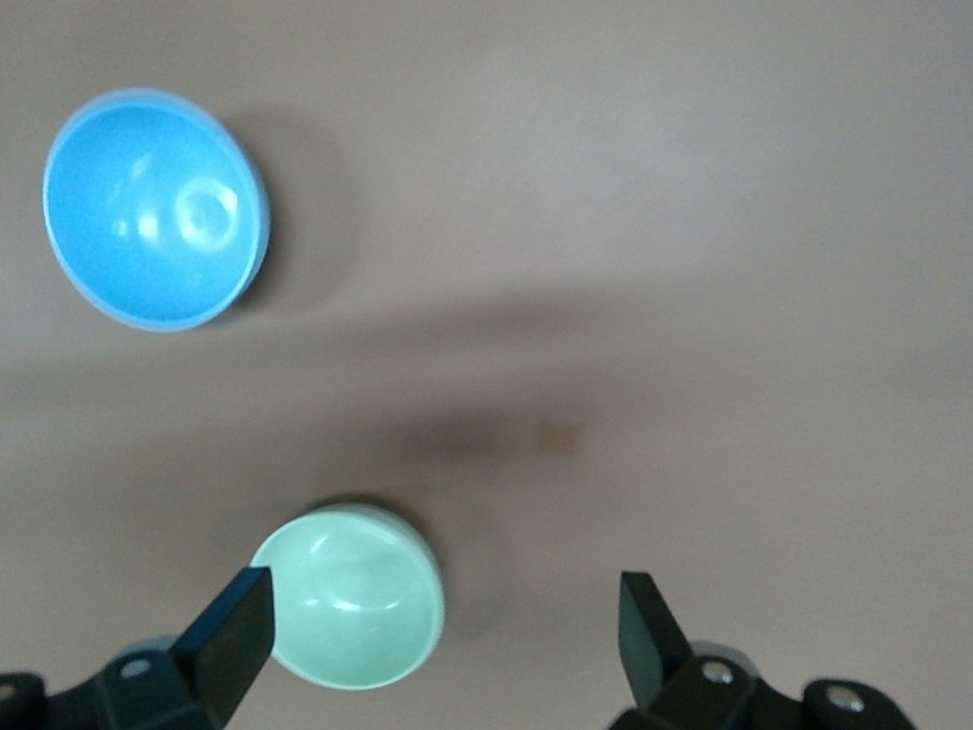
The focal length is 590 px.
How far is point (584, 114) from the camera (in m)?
0.36
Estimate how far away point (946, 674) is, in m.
0.42
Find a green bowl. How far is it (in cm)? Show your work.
Location: (359, 601)
Opposite edges: (332, 505), (373, 688)
Size in the image = √((373 - 332)² + (688 - 505)²) = 188 px
Actual size ≈ 13.3 cm
Depth = focal length · actual size / size in the image = 590 · 13.3 / 188 = 41.7 cm
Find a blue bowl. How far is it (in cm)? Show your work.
Location: (157, 212)
Opposite edges: (75, 285), (227, 133)
Size in the image = √((227 - 75)² + (285 - 133)²) = 215 px
Actual size ≈ 13.4 cm
Depth = focal length · actual size / size in the image = 590 · 13.4 / 215 = 36.8 cm
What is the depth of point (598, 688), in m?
0.45
